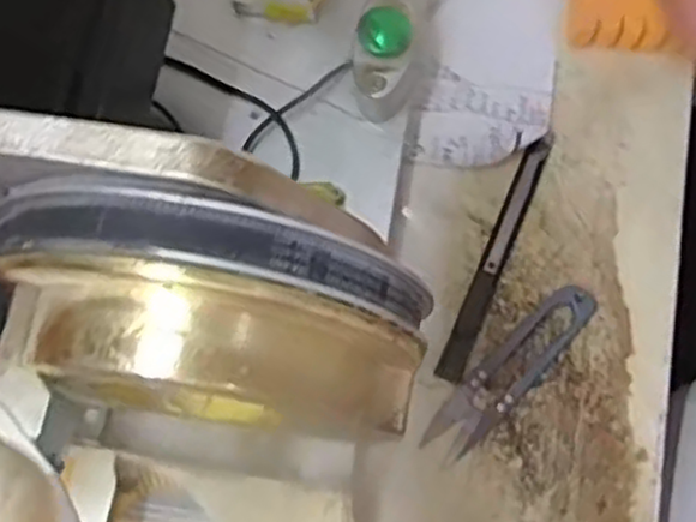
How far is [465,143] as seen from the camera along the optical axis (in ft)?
1.352

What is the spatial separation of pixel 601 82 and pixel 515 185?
70 millimetres

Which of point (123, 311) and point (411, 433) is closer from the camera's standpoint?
point (123, 311)

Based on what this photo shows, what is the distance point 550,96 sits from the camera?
1.366 feet

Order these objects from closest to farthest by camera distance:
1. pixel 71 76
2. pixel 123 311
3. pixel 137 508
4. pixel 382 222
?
pixel 123 311 → pixel 71 76 → pixel 137 508 → pixel 382 222

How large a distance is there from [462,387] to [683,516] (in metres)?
0.123

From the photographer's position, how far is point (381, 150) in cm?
39.7

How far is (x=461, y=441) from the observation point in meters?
0.370

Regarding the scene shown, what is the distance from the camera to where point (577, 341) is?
1.253 ft

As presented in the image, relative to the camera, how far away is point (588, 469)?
365mm

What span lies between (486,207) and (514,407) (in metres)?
0.096

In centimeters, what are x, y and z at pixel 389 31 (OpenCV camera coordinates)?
(1.9, -10.1, 38.2)

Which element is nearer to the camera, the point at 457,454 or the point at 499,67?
the point at 457,454

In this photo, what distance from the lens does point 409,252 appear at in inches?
15.63

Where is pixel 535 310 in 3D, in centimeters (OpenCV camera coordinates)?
(8.6, 2.2, 38.7)

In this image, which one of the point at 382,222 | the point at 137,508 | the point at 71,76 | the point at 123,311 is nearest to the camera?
the point at 123,311

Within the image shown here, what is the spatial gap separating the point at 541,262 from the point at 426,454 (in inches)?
4.08

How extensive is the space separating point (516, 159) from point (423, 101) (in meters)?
0.054

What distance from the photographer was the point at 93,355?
198 mm

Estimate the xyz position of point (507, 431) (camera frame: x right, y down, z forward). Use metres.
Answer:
(0.070, 0.075, 0.372)

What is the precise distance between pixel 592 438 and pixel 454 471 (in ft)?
0.206

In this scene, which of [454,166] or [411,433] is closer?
[411,433]

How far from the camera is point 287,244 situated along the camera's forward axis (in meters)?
0.198
